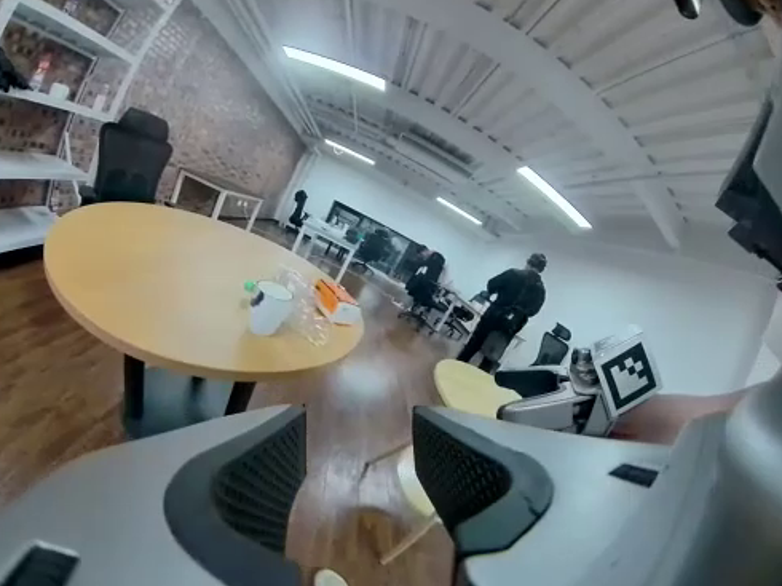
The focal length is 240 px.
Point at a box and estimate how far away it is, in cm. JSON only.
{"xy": [335, 300], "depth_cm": 66.7}
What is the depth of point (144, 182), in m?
1.219
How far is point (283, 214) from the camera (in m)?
5.889
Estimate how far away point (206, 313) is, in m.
0.433
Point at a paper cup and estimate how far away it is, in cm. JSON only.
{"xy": [272, 300], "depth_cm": 43.5}
